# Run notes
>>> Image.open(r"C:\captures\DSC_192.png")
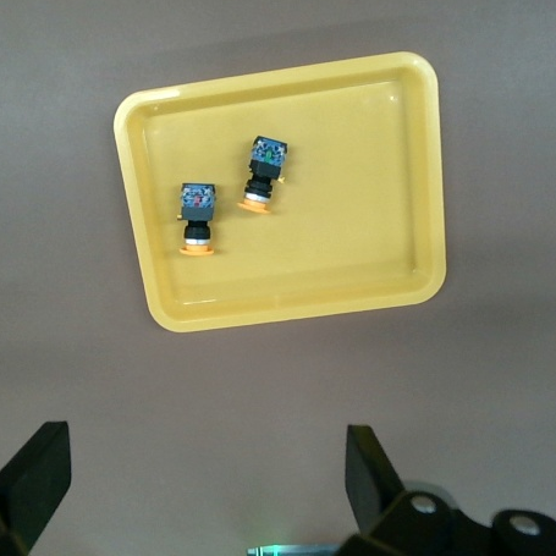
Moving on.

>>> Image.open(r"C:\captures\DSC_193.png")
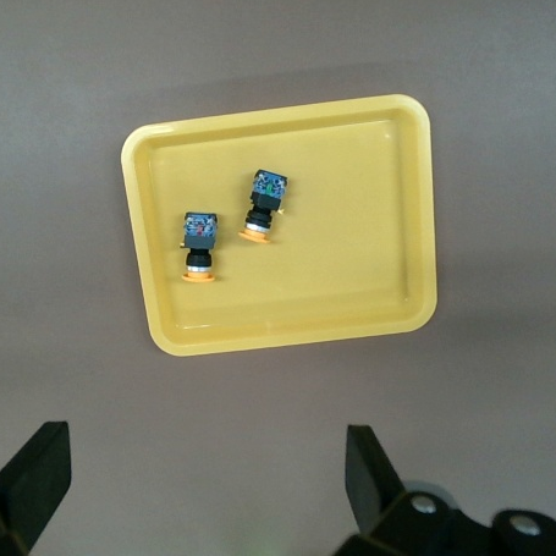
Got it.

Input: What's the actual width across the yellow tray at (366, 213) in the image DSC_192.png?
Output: Maybe 335 millimetres.
